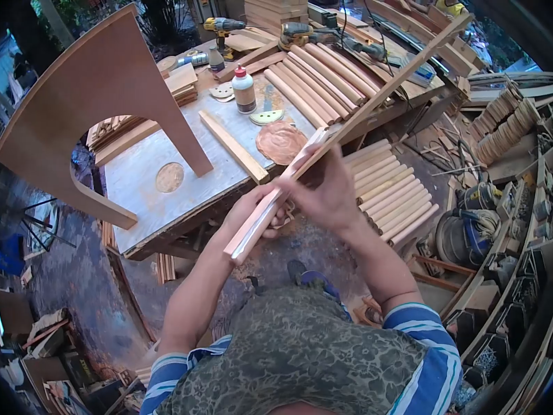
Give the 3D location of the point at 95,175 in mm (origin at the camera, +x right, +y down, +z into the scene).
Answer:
(-2117, -360, 1802)

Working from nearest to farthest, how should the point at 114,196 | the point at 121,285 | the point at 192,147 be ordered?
the point at 192,147 → the point at 114,196 → the point at 121,285

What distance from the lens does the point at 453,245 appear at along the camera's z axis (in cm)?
107.2

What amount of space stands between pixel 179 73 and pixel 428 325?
106.9 cm

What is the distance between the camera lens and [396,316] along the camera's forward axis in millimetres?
263

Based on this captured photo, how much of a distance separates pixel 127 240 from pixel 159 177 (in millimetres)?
241

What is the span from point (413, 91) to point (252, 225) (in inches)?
41.37

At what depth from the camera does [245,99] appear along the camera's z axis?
637 millimetres

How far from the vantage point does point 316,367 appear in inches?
7.20

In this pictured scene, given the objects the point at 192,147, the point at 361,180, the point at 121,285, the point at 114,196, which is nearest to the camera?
the point at 192,147

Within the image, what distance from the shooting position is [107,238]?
1.01 m

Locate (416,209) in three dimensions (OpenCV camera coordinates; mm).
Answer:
(701, 11, 905)

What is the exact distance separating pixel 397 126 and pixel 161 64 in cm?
159.1

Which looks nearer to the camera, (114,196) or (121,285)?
(114,196)

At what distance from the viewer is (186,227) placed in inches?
25.90

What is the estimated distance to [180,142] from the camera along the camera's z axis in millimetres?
460

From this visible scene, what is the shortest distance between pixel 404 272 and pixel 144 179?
799 millimetres

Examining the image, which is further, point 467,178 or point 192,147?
point 467,178

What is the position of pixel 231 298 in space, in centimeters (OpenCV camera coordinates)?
(-31.3, 62.8, 135.9)

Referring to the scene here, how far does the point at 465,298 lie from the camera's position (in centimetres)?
61.6

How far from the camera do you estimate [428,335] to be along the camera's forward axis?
0.18m

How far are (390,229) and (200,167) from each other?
0.83 meters
